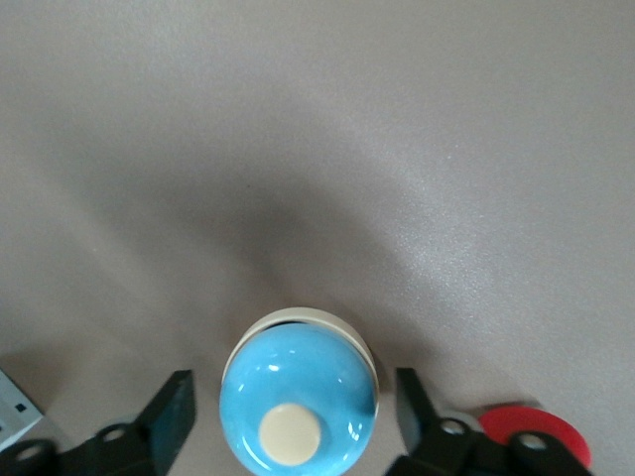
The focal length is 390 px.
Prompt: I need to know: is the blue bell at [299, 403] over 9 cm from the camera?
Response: yes

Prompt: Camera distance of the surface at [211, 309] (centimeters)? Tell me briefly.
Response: Estimated at 16 cm.

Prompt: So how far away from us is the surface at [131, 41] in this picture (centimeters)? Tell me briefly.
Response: Roughly 15 cm from the viewpoint.

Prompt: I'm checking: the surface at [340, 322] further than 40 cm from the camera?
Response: no

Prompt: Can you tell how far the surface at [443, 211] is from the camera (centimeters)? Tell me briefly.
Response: 15 cm or so.

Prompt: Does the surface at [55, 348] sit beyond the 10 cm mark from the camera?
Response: yes

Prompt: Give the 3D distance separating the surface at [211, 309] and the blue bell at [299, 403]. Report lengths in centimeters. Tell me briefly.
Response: Approximately 6 cm.

